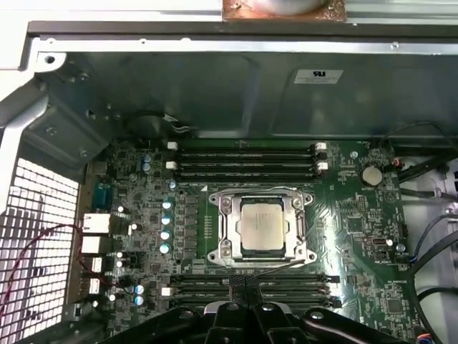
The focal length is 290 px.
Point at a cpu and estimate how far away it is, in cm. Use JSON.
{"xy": [260, 226], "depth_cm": 26.8}
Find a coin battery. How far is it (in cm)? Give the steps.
Pixel: (370, 174)
Edge pixels: (363, 168), (379, 183)
Span in pixels = √((379 - 363)² + (183 - 168)²) = 22 px
Physical span ≈ 2.1 cm
Depth = focal length × physical span / span in pixels = 290 × 2.1 / 22 = 27.7 cm
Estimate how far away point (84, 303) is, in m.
0.244
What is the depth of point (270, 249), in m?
0.263
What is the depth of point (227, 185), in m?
0.285
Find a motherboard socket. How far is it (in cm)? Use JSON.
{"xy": [223, 224], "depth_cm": 27.2}
